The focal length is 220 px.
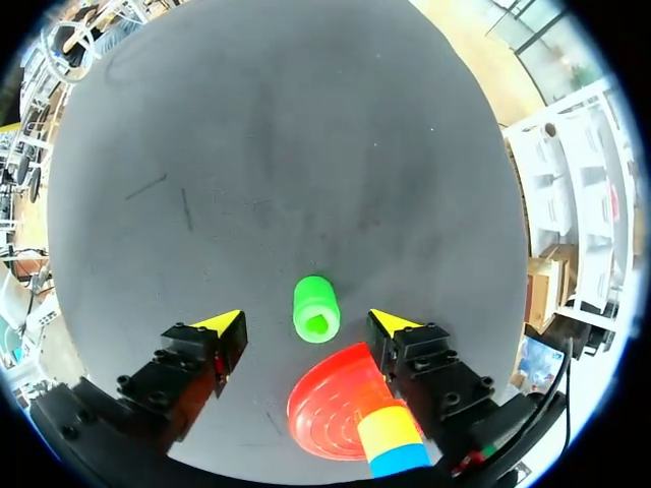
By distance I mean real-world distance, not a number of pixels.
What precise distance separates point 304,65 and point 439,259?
0.639ft

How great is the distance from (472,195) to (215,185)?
0.681 ft

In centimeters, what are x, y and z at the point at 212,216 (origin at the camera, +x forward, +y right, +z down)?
(14.4, -7.4, -1.6)

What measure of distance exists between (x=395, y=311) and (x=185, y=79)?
28.0cm

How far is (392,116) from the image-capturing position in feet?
0.466

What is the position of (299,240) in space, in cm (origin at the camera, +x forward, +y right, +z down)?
(14.5, -1.0, 0.2)

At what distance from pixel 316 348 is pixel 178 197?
158 mm

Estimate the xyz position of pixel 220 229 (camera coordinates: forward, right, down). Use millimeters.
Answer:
(144, -67, -6)

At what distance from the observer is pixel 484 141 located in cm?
14.3

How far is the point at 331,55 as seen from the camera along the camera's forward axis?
0.455ft

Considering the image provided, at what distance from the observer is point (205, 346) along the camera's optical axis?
62 millimetres

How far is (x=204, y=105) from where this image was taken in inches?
5.50

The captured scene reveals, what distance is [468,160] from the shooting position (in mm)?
144

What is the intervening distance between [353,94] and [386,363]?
0.180 meters

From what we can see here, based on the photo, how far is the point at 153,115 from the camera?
139 mm

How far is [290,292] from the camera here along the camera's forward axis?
14.6 centimetres

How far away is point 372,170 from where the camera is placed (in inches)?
5.66

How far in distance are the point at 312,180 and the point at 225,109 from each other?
96 mm
